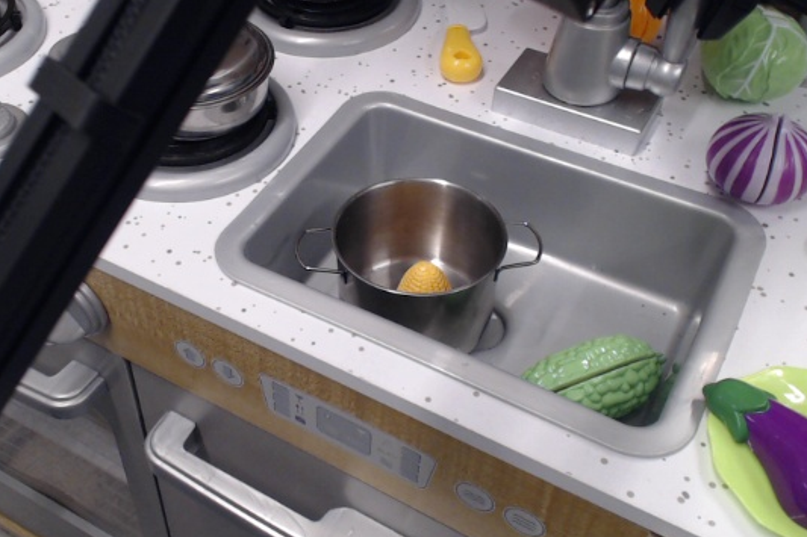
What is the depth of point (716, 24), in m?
0.491
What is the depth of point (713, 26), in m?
0.493
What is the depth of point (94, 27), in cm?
18.0
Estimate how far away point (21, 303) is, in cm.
18.4
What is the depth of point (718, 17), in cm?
48.6
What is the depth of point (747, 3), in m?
0.468
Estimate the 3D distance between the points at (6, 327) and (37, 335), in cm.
0.8
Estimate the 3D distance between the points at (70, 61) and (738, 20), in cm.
40.8
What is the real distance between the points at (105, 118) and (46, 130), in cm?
1.4
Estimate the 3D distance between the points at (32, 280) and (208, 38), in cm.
5.9
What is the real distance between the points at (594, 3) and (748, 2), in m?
0.315
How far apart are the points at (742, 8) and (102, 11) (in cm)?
39.7
